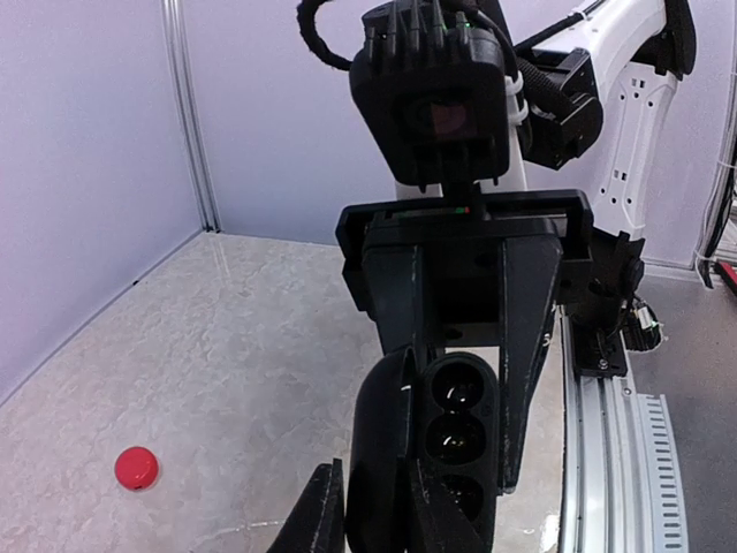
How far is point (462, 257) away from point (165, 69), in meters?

About 0.811 m

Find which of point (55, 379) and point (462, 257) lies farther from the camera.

Point (55, 379)

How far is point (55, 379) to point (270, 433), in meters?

About 0.356 m

